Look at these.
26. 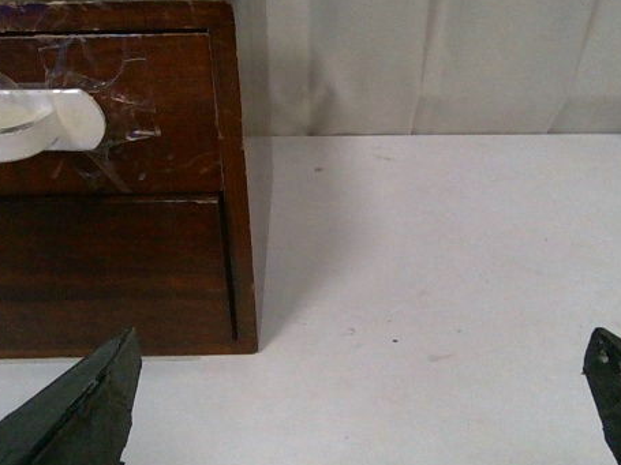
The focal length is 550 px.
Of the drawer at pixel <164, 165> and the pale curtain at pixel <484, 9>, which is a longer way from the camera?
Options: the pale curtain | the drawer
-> the pale curtain
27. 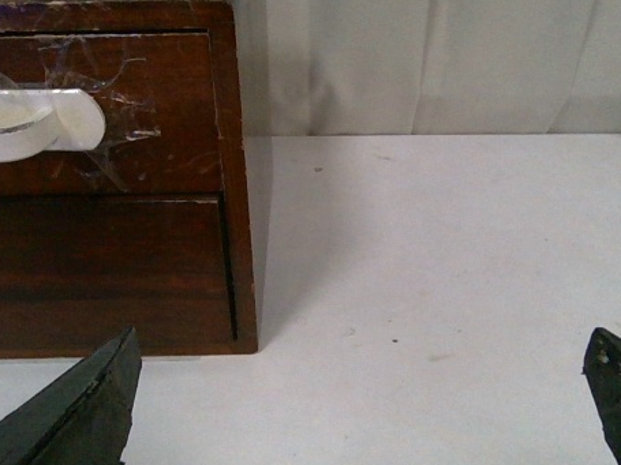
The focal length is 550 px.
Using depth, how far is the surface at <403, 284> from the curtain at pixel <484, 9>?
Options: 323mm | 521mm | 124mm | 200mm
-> 323mm
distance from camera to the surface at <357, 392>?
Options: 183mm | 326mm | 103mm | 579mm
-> 326mm
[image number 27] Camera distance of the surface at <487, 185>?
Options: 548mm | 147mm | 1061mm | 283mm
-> 548mm
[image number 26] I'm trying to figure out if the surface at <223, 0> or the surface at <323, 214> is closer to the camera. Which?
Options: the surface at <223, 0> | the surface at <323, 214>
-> the surface at <223, 0>
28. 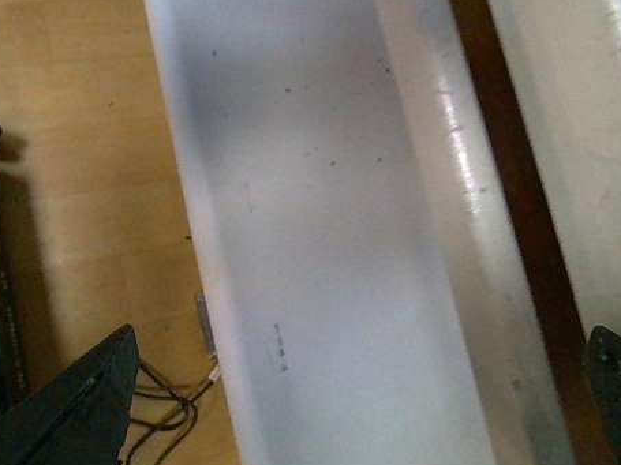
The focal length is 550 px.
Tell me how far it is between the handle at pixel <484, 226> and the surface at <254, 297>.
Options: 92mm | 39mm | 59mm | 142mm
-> 142mm
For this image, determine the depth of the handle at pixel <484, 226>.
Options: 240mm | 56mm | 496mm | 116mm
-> 116mm
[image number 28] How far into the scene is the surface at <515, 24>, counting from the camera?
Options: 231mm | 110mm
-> 110mm
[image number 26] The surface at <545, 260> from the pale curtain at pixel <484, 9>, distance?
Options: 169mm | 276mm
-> 276mm
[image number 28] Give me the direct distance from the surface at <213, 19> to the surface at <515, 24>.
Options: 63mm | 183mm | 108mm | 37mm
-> 183mm
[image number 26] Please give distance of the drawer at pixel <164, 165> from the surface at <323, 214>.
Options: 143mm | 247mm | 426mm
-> 247mm
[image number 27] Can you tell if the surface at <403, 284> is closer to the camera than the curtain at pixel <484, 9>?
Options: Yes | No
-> Yes
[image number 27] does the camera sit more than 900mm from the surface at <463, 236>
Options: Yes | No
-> No
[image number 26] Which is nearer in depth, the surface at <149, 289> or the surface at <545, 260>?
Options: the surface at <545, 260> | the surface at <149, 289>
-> the surface at <149, 289>
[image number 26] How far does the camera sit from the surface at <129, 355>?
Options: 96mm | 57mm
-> 96mm
